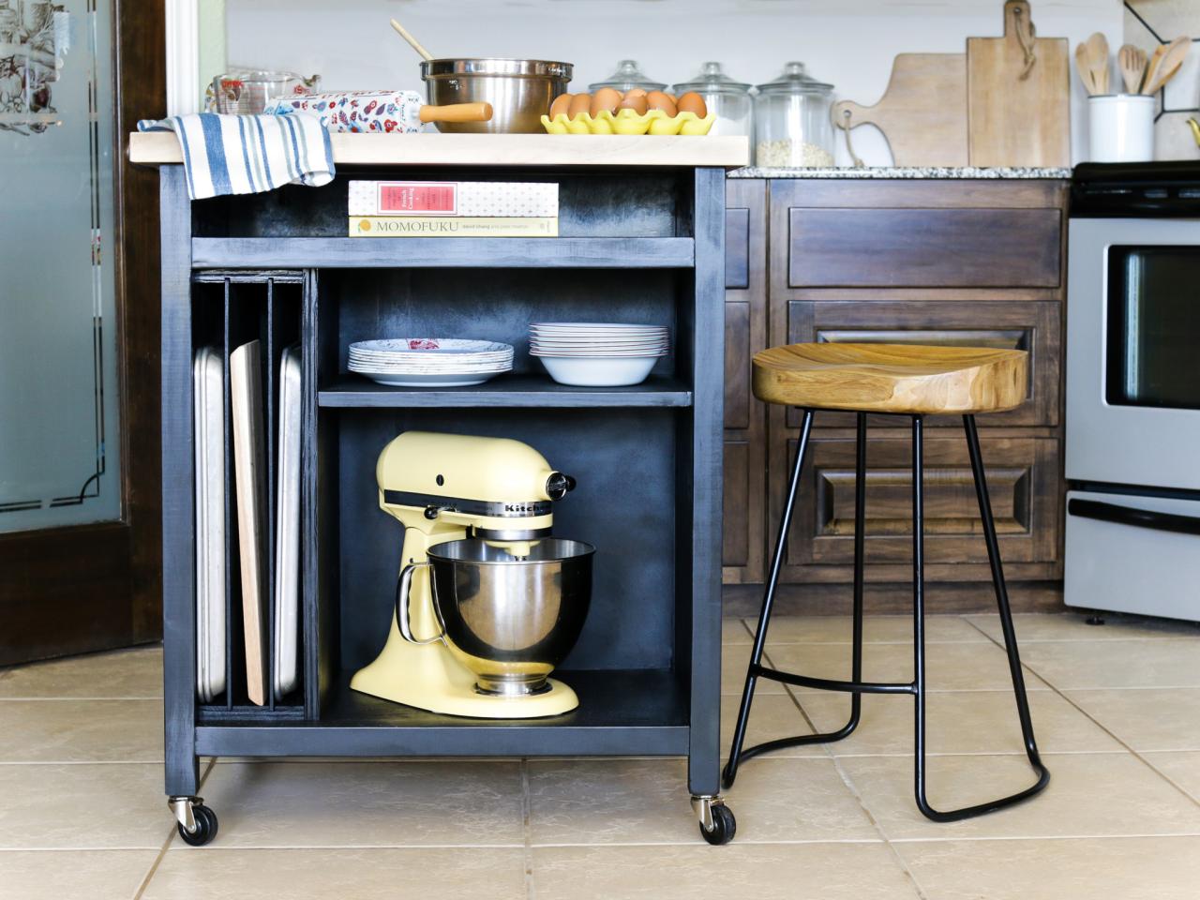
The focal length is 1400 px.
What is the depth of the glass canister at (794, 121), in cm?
351.0
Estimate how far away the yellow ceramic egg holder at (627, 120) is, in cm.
180.0
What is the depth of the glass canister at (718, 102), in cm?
348.6
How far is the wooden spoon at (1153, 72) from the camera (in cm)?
347.5
